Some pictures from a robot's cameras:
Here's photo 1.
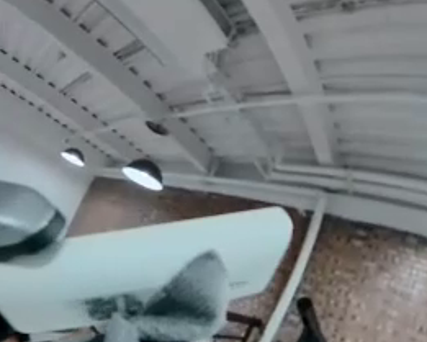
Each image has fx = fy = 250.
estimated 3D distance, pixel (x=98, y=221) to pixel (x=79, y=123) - 227 cm
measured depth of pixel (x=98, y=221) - 496 cm
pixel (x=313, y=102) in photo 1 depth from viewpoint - 180 cm
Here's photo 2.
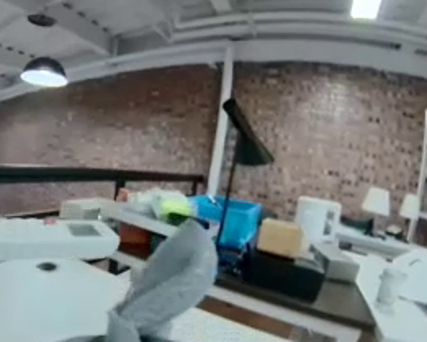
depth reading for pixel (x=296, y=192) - 260 cm
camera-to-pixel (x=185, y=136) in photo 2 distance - 300 cm
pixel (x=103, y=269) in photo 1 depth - 7 cm
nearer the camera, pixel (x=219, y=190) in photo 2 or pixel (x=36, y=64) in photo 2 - Pixel (x=36, y=64) in photo 2
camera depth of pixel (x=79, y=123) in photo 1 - 395 cm
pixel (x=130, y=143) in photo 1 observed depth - 479 cm
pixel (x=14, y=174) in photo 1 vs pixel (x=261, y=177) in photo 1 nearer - Pixel (x=261, y=177) in photo 1
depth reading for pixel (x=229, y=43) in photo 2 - 273 cm
